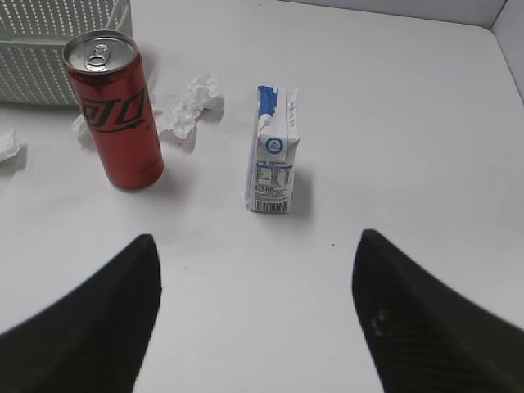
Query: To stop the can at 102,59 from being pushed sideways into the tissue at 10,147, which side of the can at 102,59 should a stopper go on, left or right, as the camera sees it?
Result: left
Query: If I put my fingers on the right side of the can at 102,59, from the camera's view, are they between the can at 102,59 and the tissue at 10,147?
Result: no
